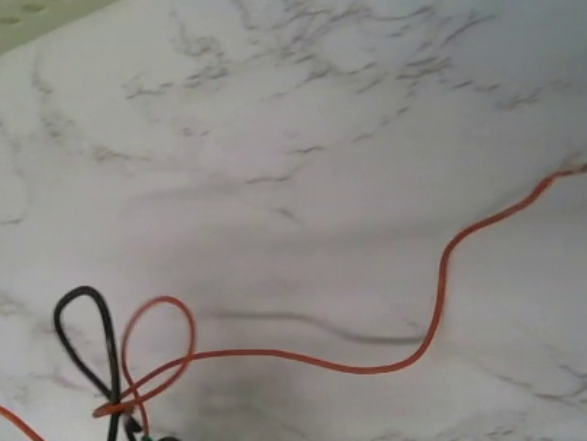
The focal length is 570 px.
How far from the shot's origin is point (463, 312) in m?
0.16

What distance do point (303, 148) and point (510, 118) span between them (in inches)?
2.37

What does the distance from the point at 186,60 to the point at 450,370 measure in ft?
0.45

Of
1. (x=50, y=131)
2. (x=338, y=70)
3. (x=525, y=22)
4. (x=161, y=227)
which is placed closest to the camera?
(x=525, y=22)

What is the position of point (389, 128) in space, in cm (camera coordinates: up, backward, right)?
(2.6, -17.0, 2.7)

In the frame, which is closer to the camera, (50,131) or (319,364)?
(319,364)

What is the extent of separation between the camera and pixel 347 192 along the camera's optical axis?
0.578 ft

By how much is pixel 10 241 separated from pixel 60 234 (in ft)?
0.11

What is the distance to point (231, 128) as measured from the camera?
196 millimetres

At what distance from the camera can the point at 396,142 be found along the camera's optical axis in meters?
0.17

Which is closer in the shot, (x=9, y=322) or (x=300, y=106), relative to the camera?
(x=300, y=106)

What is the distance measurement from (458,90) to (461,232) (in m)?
0.04

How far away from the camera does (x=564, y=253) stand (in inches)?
5.86

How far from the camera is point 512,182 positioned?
0.508 feet

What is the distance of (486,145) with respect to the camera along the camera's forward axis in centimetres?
15.8

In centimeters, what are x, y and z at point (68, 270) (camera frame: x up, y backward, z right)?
(-2.1, -23.3, -9.5)

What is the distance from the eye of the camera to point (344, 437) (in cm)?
17.5
